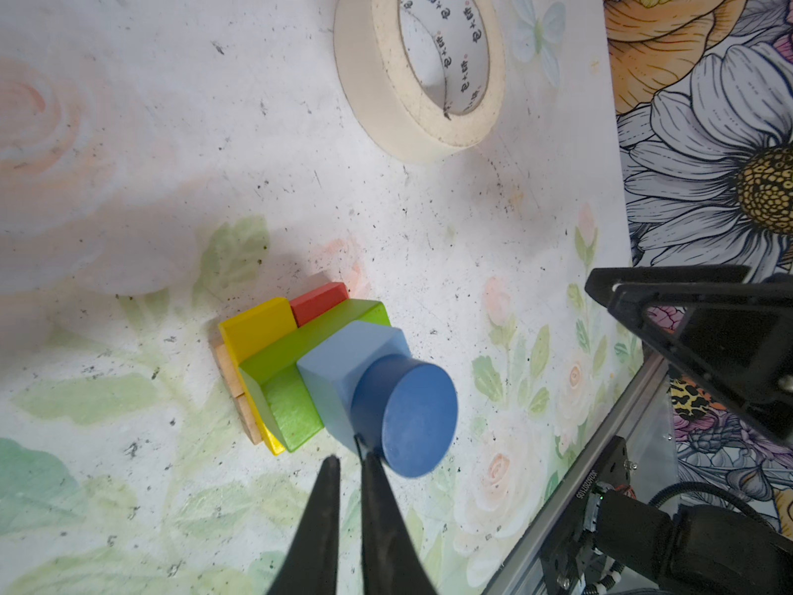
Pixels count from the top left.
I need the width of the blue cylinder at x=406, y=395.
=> 3.3 centimeters
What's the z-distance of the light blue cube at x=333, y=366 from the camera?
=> 10.6 centimeters
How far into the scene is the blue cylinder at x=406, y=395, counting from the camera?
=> 9.2 centimeters
